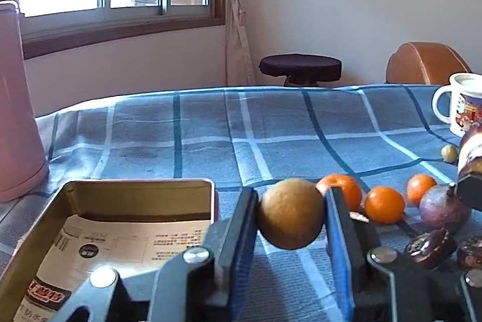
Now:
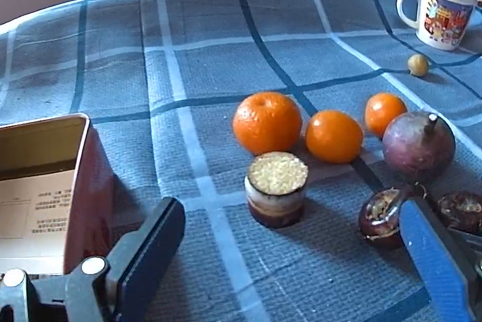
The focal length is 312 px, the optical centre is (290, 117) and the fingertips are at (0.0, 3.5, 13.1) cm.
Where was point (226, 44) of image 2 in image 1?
[298, 140]
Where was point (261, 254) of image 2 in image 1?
[336, 277]
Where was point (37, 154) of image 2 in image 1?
[151, 207]
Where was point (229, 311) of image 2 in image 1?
[315, 310]
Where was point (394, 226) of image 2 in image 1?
[427, 253]
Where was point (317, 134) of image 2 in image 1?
[373, 202]
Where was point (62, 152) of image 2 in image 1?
[176, 208]
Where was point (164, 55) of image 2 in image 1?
[249, 146]
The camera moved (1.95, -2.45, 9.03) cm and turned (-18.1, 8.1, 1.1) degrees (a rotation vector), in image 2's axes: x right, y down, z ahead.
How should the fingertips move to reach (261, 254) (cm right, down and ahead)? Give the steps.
Same point in image 1: (336, 277)
Lens distortion: too large to triangulate
Depth ≈ 15.5 cm
Right of the camera ≈ -1.5 cm
Down from the camera ≈ 7.3 cm
Offset = (right, down, depth) − fingertips = (-1.5, 7.3, 15.5) − (0.0, 3.5, 13.1) = (-1.5, 3.8, 2.4) cm
Between the fingers? no
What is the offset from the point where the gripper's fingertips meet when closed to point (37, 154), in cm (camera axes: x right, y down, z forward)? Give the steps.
Same point in image 1: (151, 207)
Lens distortion: too large to triangulate
Depth ≈ 16.4 cm
Right of the camera ≈ -17.7 cm
Down from the camera ≈ 2.6 cm
Offset = (right, down, depth) − fingertips = (-17.7, 2.6, 16.4) − (0.0, 3.5, 13.1) = (-17.7, -0.9, 3.3) cm
Between the fingers? no
